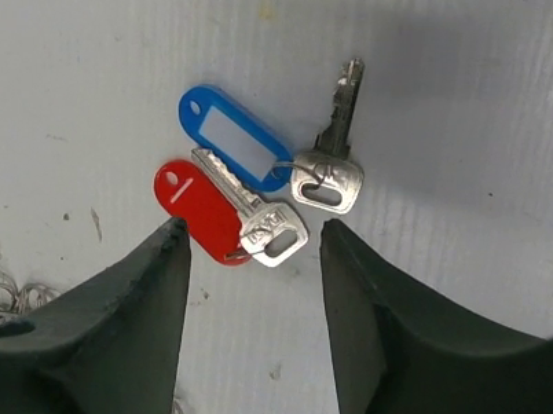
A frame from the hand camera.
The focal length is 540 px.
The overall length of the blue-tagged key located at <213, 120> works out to 0.049 metres.
